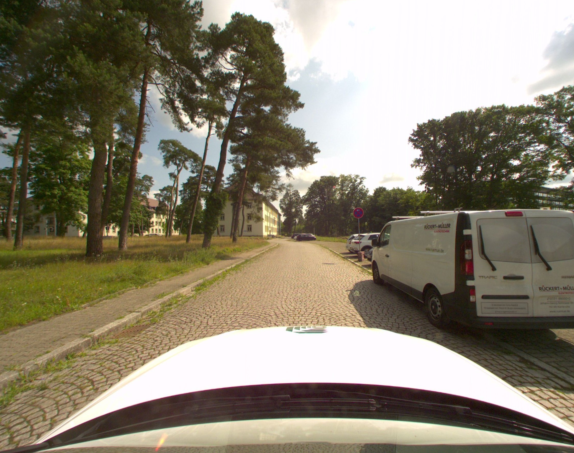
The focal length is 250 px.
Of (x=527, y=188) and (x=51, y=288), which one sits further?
(x=527, y=188)

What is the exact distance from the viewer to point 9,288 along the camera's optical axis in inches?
249

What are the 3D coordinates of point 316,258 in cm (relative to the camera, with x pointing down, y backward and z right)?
(197, -1511, 187)

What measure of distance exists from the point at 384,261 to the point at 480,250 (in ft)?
11.2

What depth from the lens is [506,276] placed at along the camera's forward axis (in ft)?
10.7

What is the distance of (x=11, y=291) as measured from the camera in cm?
620

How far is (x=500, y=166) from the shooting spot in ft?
141

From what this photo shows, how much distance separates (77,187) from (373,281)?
5521 cm

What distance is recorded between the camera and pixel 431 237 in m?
4.19

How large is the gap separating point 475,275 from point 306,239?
162 feet

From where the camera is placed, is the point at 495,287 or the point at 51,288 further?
the point at 51,288

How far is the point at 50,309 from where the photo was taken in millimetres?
5050

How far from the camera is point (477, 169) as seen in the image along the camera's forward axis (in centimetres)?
5259

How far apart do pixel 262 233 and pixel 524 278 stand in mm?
74789

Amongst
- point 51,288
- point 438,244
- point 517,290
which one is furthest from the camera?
point 51,288

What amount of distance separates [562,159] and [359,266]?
54903 millimetres

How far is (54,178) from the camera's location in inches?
1771

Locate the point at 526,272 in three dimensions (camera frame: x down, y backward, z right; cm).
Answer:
(64, -326, 338)

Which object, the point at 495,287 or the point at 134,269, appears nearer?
the point at 495,287

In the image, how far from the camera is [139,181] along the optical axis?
71.5 m

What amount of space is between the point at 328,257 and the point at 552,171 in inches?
2100

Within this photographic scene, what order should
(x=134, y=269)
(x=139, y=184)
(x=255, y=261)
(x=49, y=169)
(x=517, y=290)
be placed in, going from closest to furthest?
(x=517, y=290)
(x=134, y=269)
(x=255, y=261)
(x=49, y=169)
(x=139, y=184)

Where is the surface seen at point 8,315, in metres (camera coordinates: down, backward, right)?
(1.54, -4.65, -4.84)
